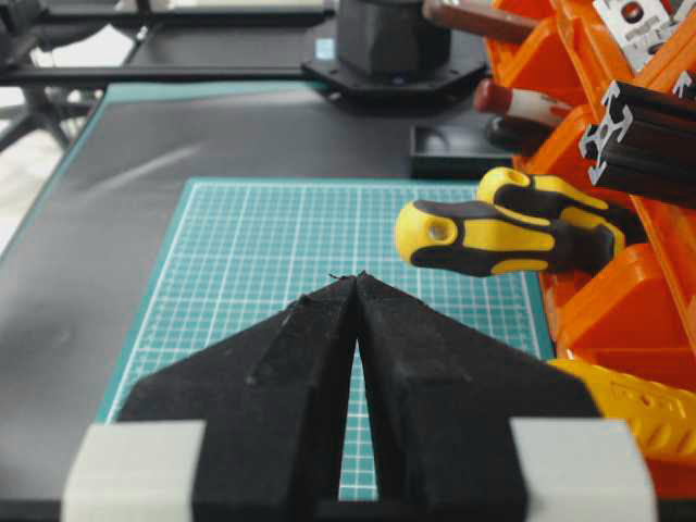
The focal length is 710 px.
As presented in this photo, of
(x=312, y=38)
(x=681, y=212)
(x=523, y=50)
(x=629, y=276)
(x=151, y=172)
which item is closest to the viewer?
(x=681, y=212)

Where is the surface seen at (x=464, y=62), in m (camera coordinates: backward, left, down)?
(-0.678, -0.116, -0.200)

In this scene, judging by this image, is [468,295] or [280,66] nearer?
[468,295]

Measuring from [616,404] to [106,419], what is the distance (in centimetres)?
29.1

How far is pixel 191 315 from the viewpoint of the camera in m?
0.460

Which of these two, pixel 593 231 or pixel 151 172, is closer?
pixel 593 231

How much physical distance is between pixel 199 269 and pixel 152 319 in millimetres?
52

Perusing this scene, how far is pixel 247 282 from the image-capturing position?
0.482 meters

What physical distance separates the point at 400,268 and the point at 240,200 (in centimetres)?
14.0

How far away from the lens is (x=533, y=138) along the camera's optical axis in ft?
1.157

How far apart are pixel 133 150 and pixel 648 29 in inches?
17.79

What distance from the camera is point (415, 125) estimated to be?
0.601m

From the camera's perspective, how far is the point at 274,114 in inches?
25.01

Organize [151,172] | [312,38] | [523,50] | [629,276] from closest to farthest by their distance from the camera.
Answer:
[629,276] → [523,50] → [151,172] → [312,38]

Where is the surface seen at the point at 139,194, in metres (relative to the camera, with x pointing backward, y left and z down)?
(-0.555, 0.160, -0.060)

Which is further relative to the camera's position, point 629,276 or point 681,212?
point 629,276

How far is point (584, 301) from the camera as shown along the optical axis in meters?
0.262

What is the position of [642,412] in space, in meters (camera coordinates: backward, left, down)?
(-0.223, -0.094, 0.045)

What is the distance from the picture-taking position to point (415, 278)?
483mm

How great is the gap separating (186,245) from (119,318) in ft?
0.249

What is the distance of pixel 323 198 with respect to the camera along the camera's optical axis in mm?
545

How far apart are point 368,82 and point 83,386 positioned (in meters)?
0.379

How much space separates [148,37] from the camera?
2.553 ft
